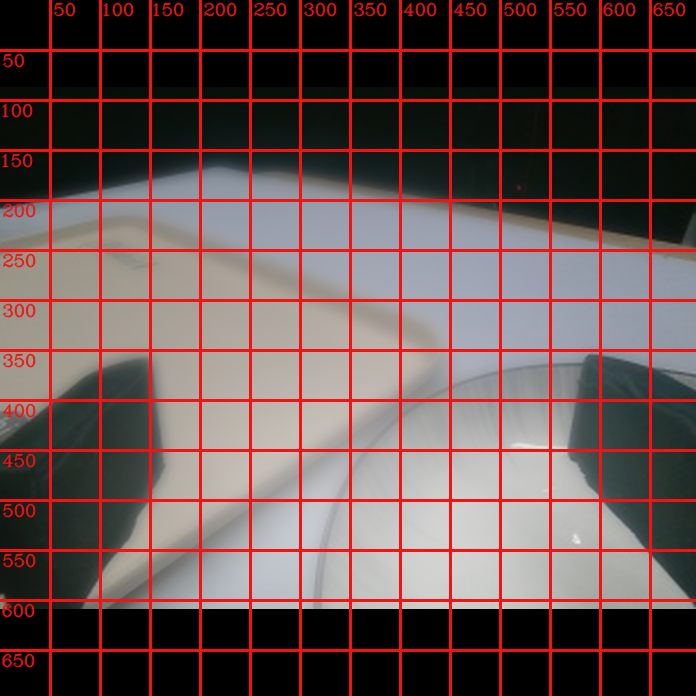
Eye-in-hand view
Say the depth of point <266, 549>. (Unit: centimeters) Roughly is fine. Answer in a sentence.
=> From the viewpoint of this photo, point <266, 549> is 15 centimeters away.
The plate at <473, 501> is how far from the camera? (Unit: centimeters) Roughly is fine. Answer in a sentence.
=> The plate at <473, 501> lies at roughly 16 centimeters from the camera.
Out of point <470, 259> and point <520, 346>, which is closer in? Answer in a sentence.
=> Of point <470, 259> and point <520, 346>, the one in front from the camera's view is point <520, 346>.
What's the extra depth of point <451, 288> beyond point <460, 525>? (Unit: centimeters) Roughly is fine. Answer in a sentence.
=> The additional distance from the camera to point <451, 288>, beyond point <460, 525>, is 17 centimeters.
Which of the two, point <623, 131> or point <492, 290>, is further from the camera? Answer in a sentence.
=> As for point <623, 131> and point <492, 290>, the farther away is point <623, 131>.
